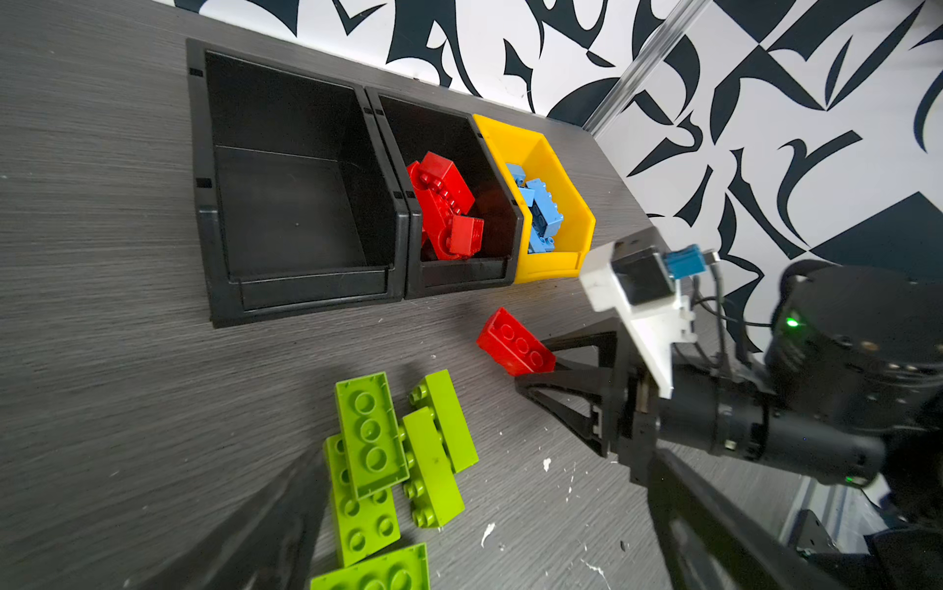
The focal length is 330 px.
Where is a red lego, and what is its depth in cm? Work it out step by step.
Pixel: (506, 339)
Endpoints: (502, 365), (531, 333)
Size in the image = √((531 - 502)² + (365 - 333)²) = 43 px
Actual size ≈ 3.5 cm
Depth = focal length × actual size / size in the image = 330 × 3.5 / 43 = 26.9 cm
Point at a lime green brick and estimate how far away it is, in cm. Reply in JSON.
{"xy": [430, 488], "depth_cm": 20.4}
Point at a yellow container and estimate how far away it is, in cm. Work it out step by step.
Pixel: (518, 146)
Endpoints: (524, 129), (561, 277)
Size in the image = √((561 - 524)² + (277 - 129)²) = 153 px
Actual size ≈ 18.8 cm
Depth = focal length × actual size / size in the image = 330 × 18.8 / 153 = 40.5 cm
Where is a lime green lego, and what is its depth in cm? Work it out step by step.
Pixel: (378, 468)
Endpoints: (344, 441), (397, 430)
Size in the image = √((397 - 344)² + (441 - 430)²) = 54 px
Actual size ≈ 3.2 cm
Depth = focal length × actual size / size in the image = 330 × 3.2 / 54 = 19.6 cm
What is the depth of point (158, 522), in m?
0.165
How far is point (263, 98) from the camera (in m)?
0.262
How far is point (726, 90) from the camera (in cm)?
63.5
